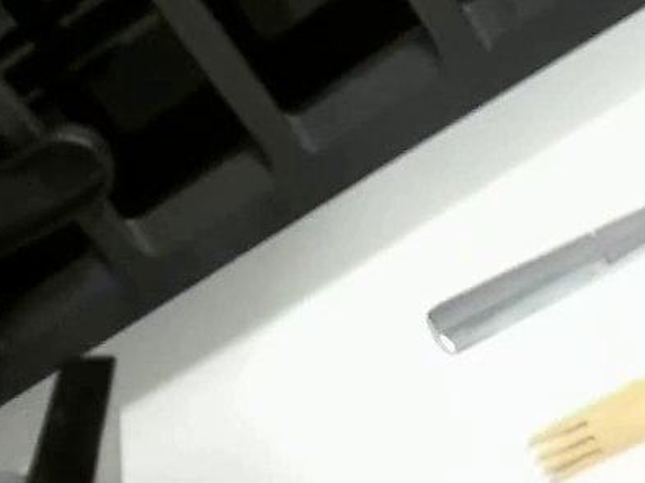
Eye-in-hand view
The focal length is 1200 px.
What's the distance to pixel (95,328) from the camera position in cm?
Answer: Approximately 32.5 cm.
How far back from the lens is pixel (110,141) in cm?
Answer: 33.6 cm or so.
How far does the camera sit from pixel (142,273) in cm?
Answer: 31.8 cm, roughly.
Let me know the depth of pixel (5,49). Report lengths in cm.
Answer: About 32.3 cm from the camera.
How far into the scene is pixel (515,167), counting from the camera in cm?
Answer: Maybe 35.8 cm.
How far away from the viewer does pixel (634,392) sit in cm?
Answer: Depth: 40.6 cm.
What distance is pixel (315,382) from the camera at in cm?
Answer: 38.5 cm.
